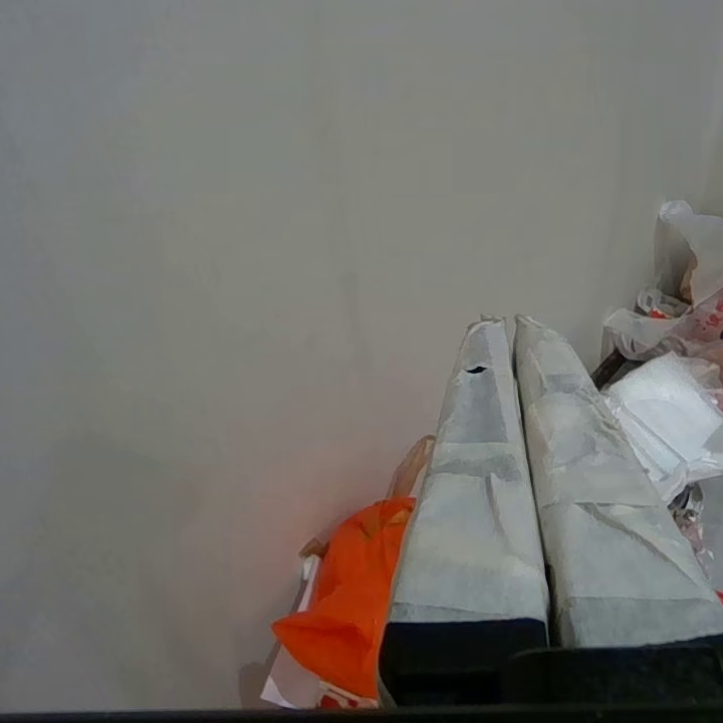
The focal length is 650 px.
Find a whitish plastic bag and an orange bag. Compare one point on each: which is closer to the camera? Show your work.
Whitish plastic bag: at (668, 403), depth ≈ 95.1 cm
Orange bag: at (328, 636), depth ≈ 52.6 cm
Comparison: 52.6 < 95.1
Closer to the camera: orange bag
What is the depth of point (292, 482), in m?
0.59
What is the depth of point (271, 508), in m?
0.58
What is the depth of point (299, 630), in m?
0.54
